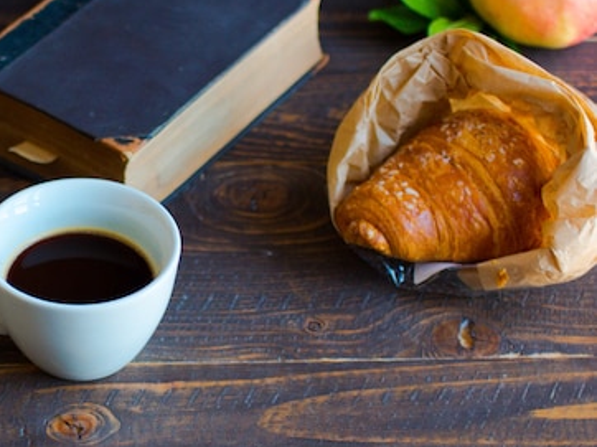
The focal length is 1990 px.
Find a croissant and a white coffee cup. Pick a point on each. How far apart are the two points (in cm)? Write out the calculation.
Croissant: at (455, 192), depth ≈ 89.6 cm
White coffee cup: at (58, 320), depth ≈ 82.5 cm
Gap in the image plane ≈ 18.6 cm
Depth gap = 89.6 − 82.5 = 7.1 cm
Distance = √(gap in the image plane² + depth gap²) = √(18.6² + 7.1²) = 19.9 cm
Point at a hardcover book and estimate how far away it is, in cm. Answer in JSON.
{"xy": [142, 60], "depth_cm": 96.6}
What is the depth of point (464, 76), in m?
0.925
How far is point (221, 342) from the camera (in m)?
0.896
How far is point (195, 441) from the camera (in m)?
0.851
